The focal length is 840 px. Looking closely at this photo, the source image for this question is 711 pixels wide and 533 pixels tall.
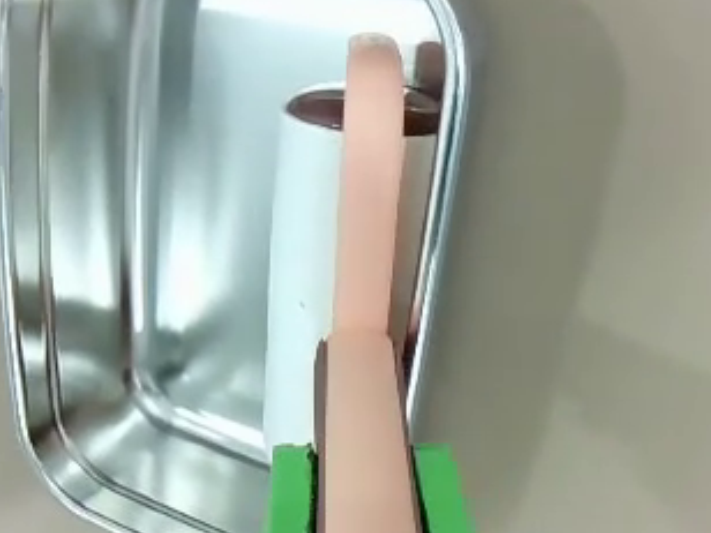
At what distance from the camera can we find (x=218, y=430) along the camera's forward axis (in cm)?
28.7

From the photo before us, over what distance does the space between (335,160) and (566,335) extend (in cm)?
8.7

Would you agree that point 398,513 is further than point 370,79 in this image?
No

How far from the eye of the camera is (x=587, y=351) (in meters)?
0.228

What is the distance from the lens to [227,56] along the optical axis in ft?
0.795

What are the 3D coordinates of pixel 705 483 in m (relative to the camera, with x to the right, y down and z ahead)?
(0.102, 0.063, 0.225)

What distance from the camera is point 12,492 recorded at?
363 millimetres

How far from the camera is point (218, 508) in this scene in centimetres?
26.0

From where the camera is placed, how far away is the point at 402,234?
18.7 cm

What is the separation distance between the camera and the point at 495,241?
228 millimetres

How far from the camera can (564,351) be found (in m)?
0.231

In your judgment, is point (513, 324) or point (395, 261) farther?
point (513, 324)

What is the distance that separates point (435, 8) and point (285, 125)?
0.166 ft

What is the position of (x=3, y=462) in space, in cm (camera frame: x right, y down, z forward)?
(-16.4, 9.0, 35.8)

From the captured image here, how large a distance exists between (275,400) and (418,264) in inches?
2.36

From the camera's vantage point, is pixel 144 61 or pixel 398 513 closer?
pixel 398 513

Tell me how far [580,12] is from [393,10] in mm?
50

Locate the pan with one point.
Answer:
[139,185]
